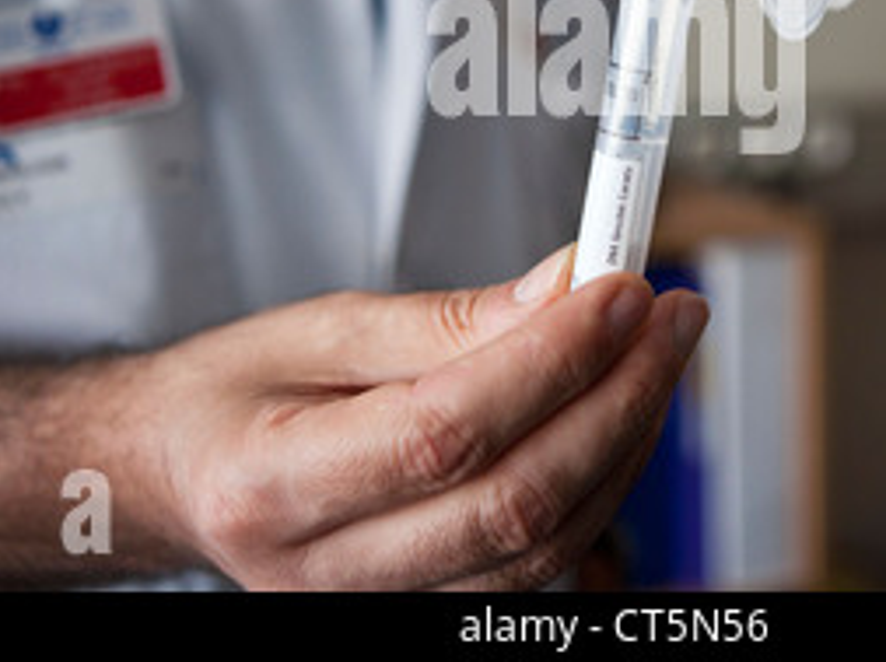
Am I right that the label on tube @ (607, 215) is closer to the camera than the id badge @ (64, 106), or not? yes
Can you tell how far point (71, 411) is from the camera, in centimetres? 45.0 centimetres
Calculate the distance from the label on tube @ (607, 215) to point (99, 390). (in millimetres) 130 millimetres
